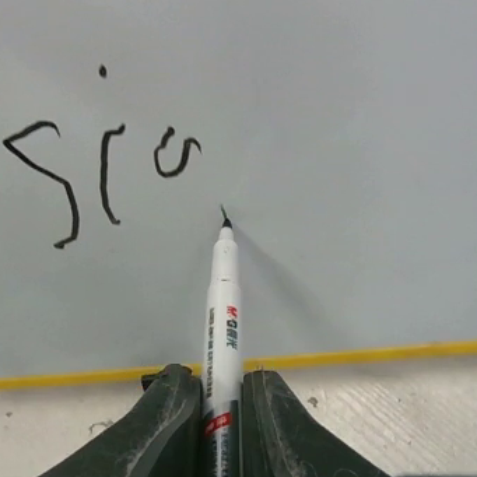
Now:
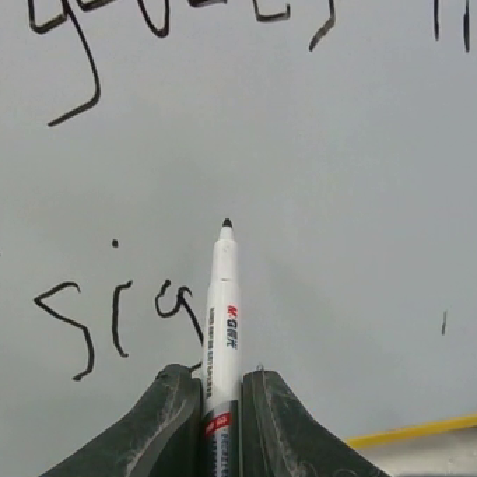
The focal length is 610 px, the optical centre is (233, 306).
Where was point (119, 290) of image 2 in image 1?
[109, 136]
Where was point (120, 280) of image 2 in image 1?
[111, 124]
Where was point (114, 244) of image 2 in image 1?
[101, 72]
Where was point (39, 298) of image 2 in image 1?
[10, 140]
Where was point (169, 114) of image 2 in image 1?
out of view
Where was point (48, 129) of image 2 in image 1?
out of view
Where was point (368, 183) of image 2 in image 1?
[456, 5]
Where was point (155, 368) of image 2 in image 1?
[154, 243]
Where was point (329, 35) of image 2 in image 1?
out of view
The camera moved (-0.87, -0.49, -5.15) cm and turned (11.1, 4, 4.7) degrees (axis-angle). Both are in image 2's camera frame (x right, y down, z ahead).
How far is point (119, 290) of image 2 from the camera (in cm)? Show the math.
In image 1: (109, 136)
Lens distortion: small
With the camera's turn undone = (109, 136) rotated by (-11.1, -4, -4.7) degrees = (60, 269)
Disparity in x = 60 − 119 = -59 px
Pixels from centre = 60 − 233 = -173 px
Depth = (focal length × move right − pixels from centre × move ahead) / disparity = (610 × (-0.87) − (-173) × (-5.15)) / (-59) = (-530.7 − 890.95) / (-59) = -1421.65 / (-59) = 24.1 cm
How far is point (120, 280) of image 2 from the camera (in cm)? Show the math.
In image 1: (111, 124)
Lens distortion: small
With the camera's turn undone = (111, 124) rotated by (-11.1, -4, -4.7) degrees = (62, 257)
Disparity in x = 62 − 120 = -58 px
Pixels from centre = 62 − 233 = -171 px
Depth = (focal length × move right − pixels from centre × move ahead) / disparity = (610 × (-0.87) − (-171) × (-5.15)) / (-58) = (-530.7 − 880.65) / (-58) = -1411.35 / (-58) = 24.3 cm
